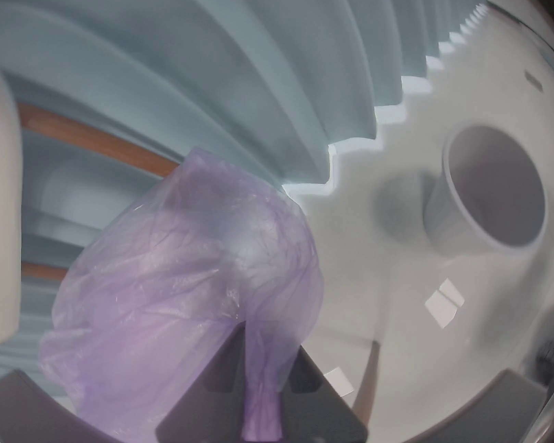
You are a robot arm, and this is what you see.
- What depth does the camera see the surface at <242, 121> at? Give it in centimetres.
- 30.6 cm.
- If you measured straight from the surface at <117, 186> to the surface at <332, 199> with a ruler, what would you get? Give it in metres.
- 0.550 m.
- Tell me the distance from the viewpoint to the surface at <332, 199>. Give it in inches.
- 21.5 in.
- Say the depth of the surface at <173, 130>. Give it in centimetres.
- 20.4 cm.
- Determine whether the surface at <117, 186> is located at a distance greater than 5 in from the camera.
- Yes.
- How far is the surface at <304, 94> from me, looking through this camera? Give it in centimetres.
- 34.5 cm.
